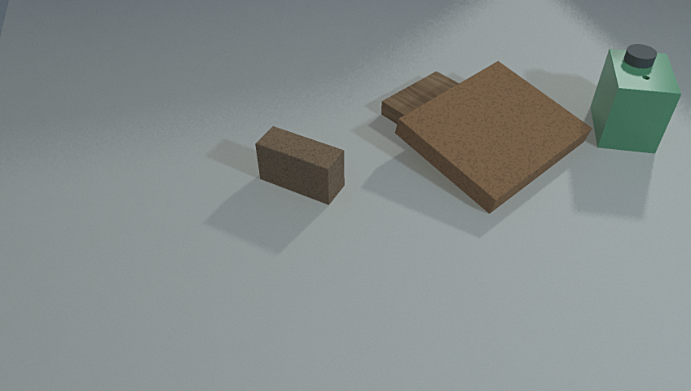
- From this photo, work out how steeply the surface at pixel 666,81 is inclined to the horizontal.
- 0°
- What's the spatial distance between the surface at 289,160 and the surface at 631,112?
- 331 mm
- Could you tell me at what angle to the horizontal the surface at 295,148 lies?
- 0°
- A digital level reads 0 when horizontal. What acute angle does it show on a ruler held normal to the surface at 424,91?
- 90°
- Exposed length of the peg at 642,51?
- 11 mm
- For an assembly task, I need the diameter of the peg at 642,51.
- 28 mm
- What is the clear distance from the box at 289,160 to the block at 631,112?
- 263 mm
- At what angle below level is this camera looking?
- 44°
